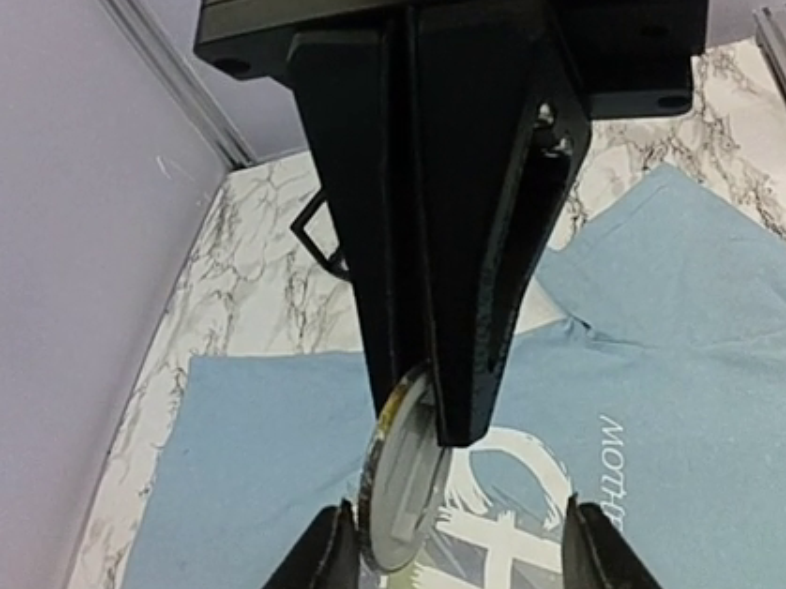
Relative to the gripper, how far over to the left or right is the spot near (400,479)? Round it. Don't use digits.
one centimetre to the left
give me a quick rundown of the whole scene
A black gripper reaches down from the top and pinches a thin, pale disc on its edge. Below it, a printed garment is spread on a white marble-patterned surface with dark veins. A plain pale panel runs up the left side, and two more dark finger tips poke in at the bottom.
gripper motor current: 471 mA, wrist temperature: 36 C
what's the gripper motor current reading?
The gripper motor current is 471 mA.
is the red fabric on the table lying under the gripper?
The fabric under the gripper is light blue, not red.
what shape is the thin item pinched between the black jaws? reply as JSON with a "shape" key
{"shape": "round disc"}
